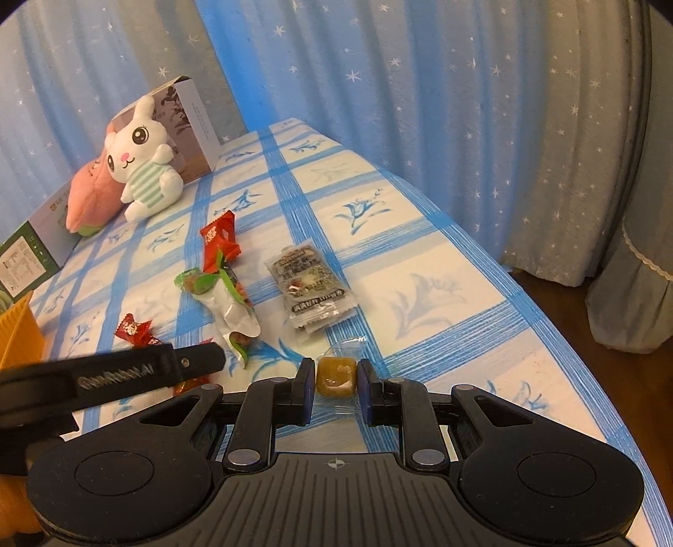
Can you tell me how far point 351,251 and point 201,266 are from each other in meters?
0.155

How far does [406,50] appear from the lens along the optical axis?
1.638 ft

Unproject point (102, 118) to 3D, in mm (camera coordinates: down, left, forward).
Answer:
(-457, 614, 566)

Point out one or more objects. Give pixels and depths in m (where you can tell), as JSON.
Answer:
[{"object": "plush bunny", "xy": [143, 168], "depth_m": 0.389}, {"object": "orange ribbed container", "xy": [19, 333]}, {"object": "small amber cube candy", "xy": [335, 375], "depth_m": 0.136}, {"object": "tall printed box", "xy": [192, 122], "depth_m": 0.444}, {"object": "pink plush", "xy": [91, 198], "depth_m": 0.439}]

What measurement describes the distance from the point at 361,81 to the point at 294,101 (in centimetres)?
16.0

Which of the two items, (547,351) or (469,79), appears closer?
(547,351)

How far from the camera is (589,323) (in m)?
0.905

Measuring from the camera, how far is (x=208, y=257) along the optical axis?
0.286m

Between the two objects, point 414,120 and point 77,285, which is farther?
point 414,120

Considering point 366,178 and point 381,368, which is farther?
point 366,178

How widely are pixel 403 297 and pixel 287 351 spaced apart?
0.088 meters

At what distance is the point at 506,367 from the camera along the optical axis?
0.519 feet

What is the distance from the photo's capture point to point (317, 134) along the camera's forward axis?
0.485 m

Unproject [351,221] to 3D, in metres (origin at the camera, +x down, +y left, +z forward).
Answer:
(-0.066, -0.015, 0.291)

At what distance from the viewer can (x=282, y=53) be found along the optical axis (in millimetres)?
544

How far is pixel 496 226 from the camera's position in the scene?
92.4 centimetres

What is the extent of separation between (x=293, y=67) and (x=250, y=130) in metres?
0.185

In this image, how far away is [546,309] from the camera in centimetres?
100.9
